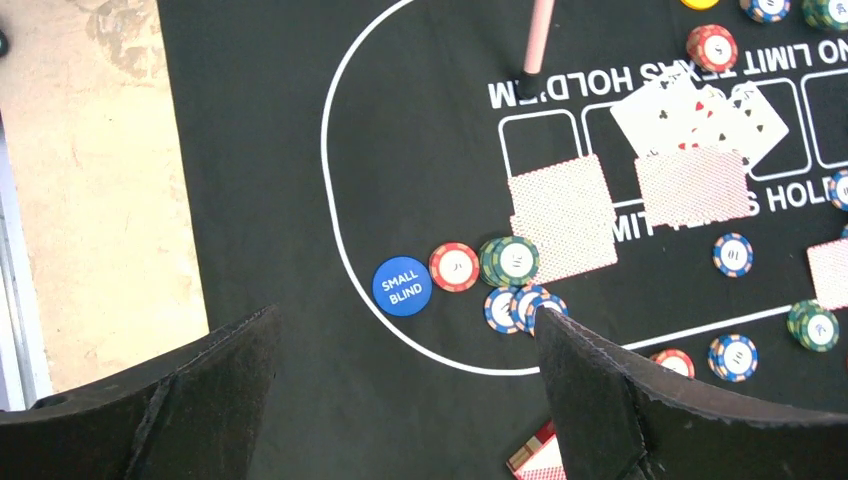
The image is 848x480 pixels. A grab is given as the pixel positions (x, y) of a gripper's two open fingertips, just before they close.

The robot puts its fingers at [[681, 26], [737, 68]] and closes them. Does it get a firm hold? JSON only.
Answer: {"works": true}

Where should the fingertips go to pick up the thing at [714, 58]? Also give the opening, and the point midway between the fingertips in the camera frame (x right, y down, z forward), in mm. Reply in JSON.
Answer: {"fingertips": [[686, 21], [724, 83]], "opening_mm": 68, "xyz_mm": [260, -180, 401]}

